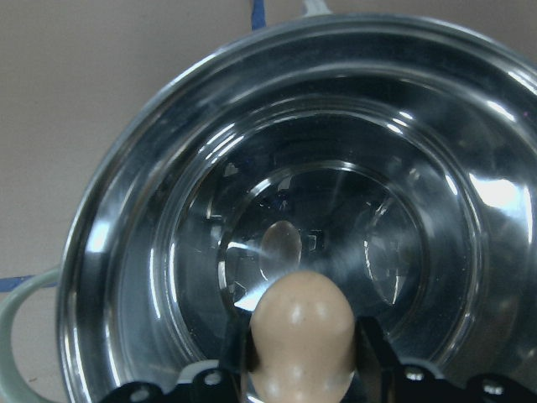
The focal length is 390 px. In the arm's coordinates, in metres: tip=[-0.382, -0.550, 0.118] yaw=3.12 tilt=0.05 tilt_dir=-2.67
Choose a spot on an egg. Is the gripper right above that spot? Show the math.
Egg: pixel (303, 318)
Going straight down, the gripper lands at: (300, 342)
Gap right in the image ~ -0.001 m
Gap up in the image ~ 0.020 m
Image right, in the arm's axes = (cos(yaw), sin(yaw)) = (cos(3.12), sin(3.12)) = (-1.000, 0.022)
Image up, in the arm's axes = (-sin(yaw), cos(yaw)) = (-0.022, -1.000)
Move = gap right * image right + gap up * image up = -0.001 * (-1.000, 0.022) + 0.020 * (-0.022, -1.000) = (0.001, -0.020) m
New position = tip + move = (-0.382, -0.550) + (0.001, -0.020) = (-0.381, -0.570) m
Length of the move = sqrt(0.001**2 + (-0.020)**2) = 0.02002 m
Lined up (within 0.02 m)? 0.02002 >= 0.02, so no
